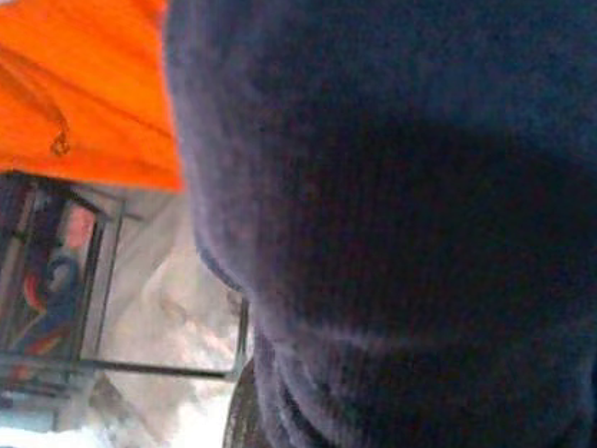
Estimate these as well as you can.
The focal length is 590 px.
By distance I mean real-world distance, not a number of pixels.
From pixel column 410, row 375 to pixel column 251, row 375 it is 2.6 cm.
Comparing pixel column 251, row 375 and pixel column 16, row 83, the smaller distance from the camera belongs to pixel column 251, row 375.
Between pixel column 410, row 375 and pixel column 19, row 130, the greater distance from the camera belongs to pixel column 19, row 130.
The 3D distance between pixel column 16, row 83 and pixel column 236, row 422 comes to 69.2 cm.
Measured from the camera, pixel column 433, row 374 is 5.6 cm away.
